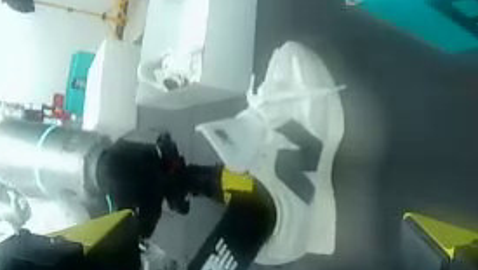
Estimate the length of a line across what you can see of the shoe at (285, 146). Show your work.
Actual span ≈ 23.1 cm
Edge pixels: (258, 87), (333, 252)
Span in pixels = √((333 - 258)² + (252 - 87)²) = 181 px
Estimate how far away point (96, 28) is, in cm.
427.1
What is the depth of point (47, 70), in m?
3.871
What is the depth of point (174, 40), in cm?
88.7
